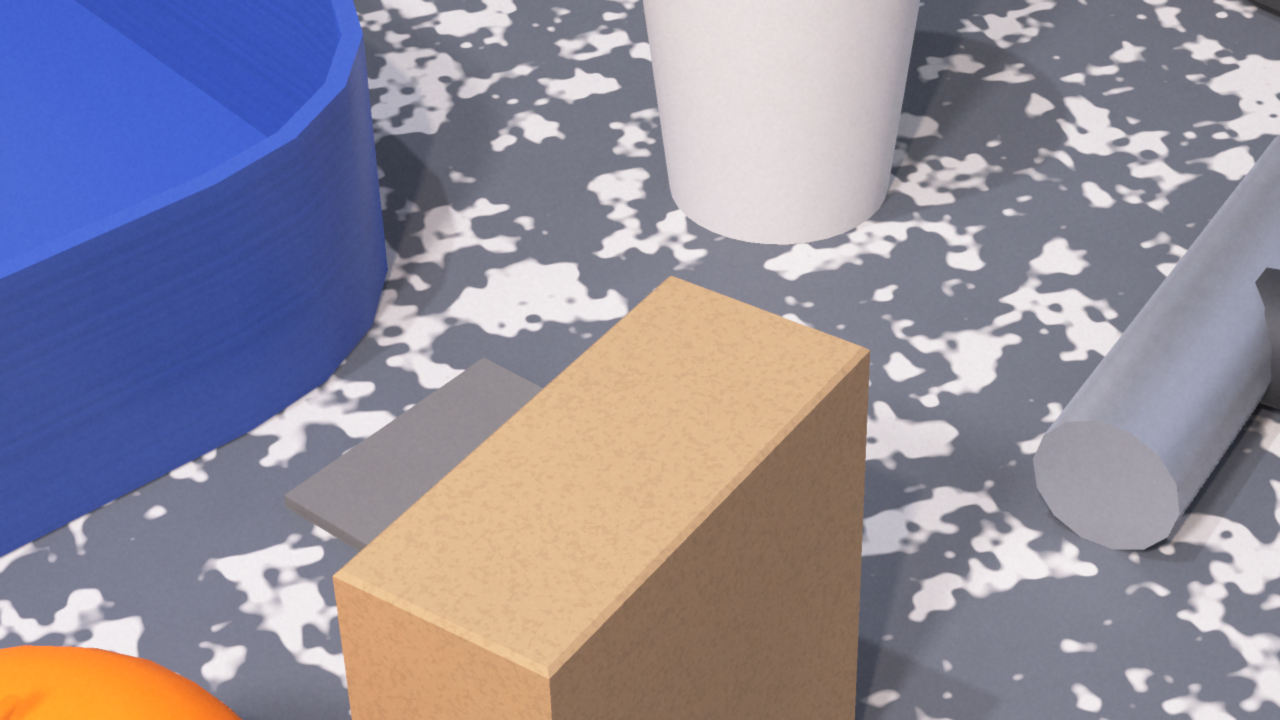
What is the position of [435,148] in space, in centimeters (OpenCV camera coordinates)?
(-4.4, -4.6, 53.3)

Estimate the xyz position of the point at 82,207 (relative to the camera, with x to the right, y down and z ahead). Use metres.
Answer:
(-0.116, -0.032, 0.511)

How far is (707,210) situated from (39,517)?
151 millimetres

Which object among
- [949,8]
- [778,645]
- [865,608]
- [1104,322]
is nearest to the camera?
[778,645]

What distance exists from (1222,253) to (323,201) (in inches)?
6.50

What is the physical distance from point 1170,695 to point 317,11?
21.4cm

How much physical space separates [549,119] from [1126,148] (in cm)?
12.6

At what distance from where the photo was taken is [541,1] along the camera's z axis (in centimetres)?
58.3

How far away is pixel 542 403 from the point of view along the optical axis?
32.8 centimetres

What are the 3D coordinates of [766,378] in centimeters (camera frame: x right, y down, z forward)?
(1.7, 0.2, 33.1)

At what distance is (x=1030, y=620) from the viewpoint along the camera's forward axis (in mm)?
411

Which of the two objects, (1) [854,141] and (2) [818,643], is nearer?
(2) [818,643]

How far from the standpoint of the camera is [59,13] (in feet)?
1.893

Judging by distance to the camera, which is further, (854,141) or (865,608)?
(854,141)

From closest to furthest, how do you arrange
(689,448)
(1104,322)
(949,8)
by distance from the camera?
(689,448) < (1104,322) < (949,8)

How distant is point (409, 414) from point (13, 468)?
0.241 ft

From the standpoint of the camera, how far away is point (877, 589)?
418 millimetres

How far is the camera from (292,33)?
0.502m

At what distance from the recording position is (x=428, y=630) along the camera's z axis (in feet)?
0.976

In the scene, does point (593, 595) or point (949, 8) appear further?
point (949, 8)

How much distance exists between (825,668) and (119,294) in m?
0.142

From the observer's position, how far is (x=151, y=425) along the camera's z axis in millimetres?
439

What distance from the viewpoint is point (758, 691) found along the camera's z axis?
34.4 centimetres
